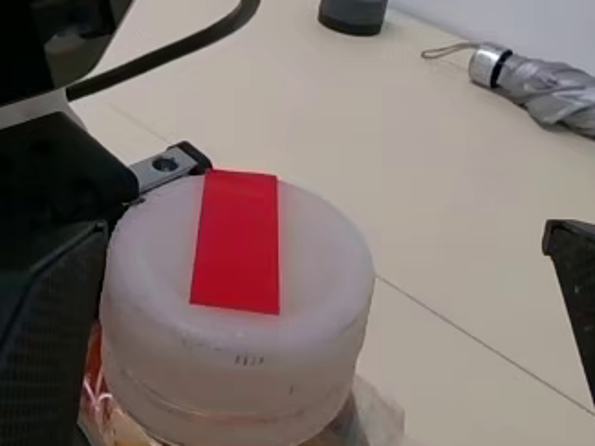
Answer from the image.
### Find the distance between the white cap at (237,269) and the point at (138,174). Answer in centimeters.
7.3 centimeters

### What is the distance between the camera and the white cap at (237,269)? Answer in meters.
0.107 meters

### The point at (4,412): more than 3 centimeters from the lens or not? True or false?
true

